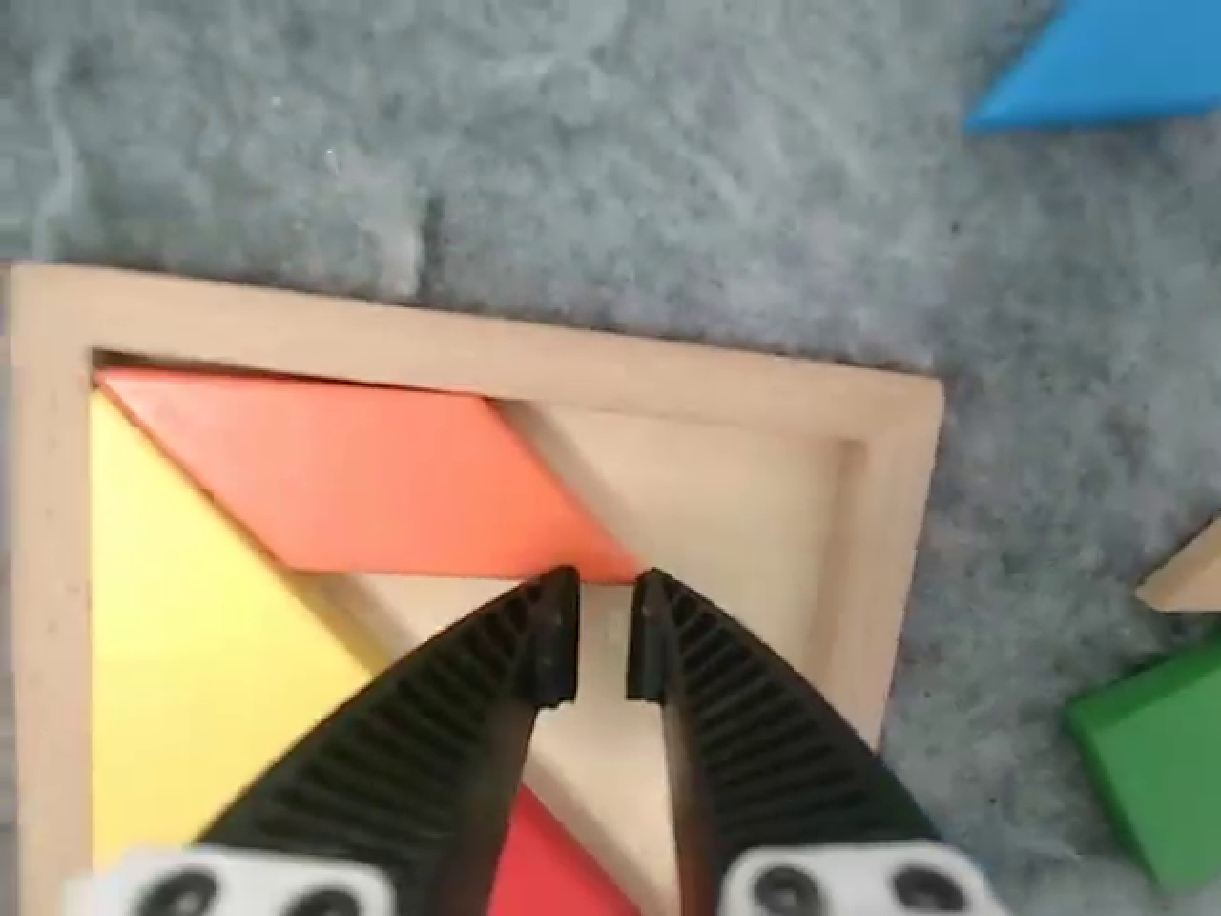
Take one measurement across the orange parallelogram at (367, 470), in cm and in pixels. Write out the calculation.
Actual size ≈ 2.8 cm
Edge pixels: (361, 570), (373, 386)
Size in the image = √((373 - 361)² + (570 - 386)²) = 184 px
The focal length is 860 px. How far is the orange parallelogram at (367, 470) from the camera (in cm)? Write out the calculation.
Distance from the camera = focal length × actual size / size in the image = 860 × 2.8 / 184 = 13.1 cm
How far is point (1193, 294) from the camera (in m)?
0.130
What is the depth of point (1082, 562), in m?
0.138
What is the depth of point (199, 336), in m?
0.121
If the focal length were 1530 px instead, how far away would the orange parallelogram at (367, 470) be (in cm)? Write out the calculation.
Distance from the camera = focal length × actual size / size in the image = 1530 × 2.8 / 184 = 23.3 cm
